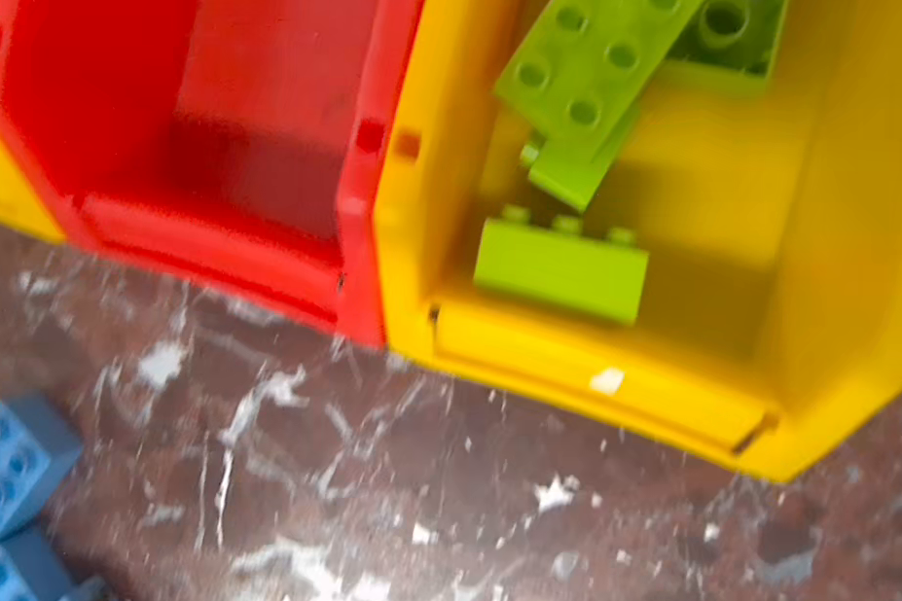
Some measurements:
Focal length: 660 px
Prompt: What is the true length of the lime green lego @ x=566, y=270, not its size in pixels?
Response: Around 4.7 cm

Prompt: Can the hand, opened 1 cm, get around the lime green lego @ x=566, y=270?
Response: No

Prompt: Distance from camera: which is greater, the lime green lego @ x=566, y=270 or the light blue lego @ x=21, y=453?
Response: The light blue lego

